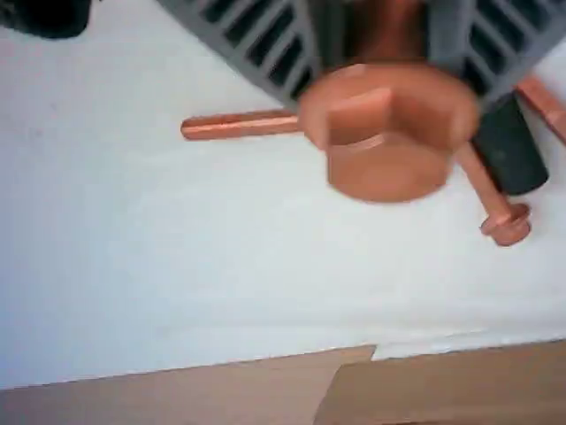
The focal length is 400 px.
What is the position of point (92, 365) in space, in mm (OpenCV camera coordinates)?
(-126, 101, 266)

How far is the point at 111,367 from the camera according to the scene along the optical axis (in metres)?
0.266

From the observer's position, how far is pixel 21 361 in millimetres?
259

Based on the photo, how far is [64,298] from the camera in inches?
10.93

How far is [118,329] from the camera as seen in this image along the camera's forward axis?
0.903 feet

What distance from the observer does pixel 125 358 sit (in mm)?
270

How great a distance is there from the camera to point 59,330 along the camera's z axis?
27.2 cm

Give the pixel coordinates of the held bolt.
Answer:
[386, 132]

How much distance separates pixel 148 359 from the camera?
268 millimetres

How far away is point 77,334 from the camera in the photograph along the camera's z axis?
273mm

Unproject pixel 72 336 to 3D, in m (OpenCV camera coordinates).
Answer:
(-0.142, 0.084, 0.272)
